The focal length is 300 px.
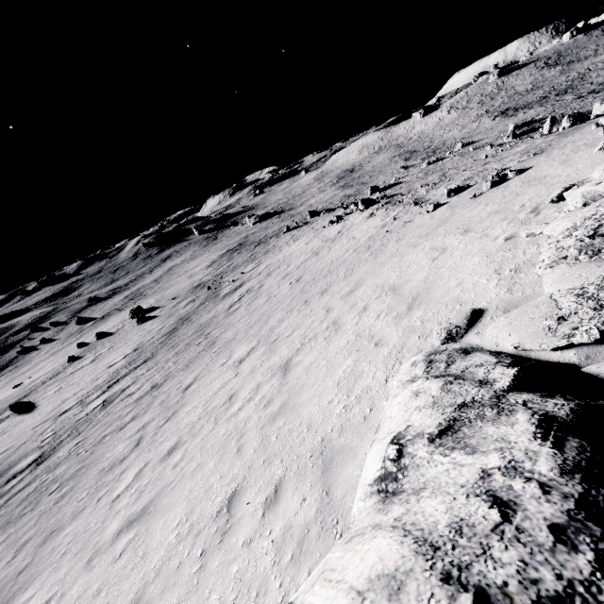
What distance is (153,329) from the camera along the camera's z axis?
85.9 feet

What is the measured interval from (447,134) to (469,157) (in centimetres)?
3946

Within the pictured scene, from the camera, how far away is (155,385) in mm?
15070

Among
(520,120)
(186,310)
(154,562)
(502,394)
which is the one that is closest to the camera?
(502,394)

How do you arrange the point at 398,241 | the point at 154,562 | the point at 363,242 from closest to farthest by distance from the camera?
the point at 154,562
the point at 398,241
the point at 363,242

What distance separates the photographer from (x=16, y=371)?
41.6 m

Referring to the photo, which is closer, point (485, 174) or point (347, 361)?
point (347, 361)

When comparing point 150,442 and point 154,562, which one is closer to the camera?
point 154,562

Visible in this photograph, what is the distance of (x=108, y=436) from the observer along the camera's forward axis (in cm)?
1261

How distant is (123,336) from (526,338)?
32887 millimetres

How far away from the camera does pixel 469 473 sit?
8.11 feet

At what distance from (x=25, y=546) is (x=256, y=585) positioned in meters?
9.34

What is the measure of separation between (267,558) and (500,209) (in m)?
10.9

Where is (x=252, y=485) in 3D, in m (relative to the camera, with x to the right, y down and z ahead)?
(-0.98, 3.62, 5.96)

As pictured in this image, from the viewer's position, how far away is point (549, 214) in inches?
288

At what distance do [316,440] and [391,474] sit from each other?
3200 millimetres

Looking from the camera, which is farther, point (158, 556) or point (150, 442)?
point (150, 442)

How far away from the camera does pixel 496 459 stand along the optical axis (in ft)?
8.21

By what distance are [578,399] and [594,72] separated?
297 ft

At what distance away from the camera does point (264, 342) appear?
12.4 metres

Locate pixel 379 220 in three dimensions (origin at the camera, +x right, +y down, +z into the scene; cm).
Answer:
(546, -573, 2119)

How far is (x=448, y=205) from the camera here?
14.2 meters

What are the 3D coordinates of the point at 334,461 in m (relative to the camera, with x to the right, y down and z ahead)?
(0.56, 2.73, 5.16)
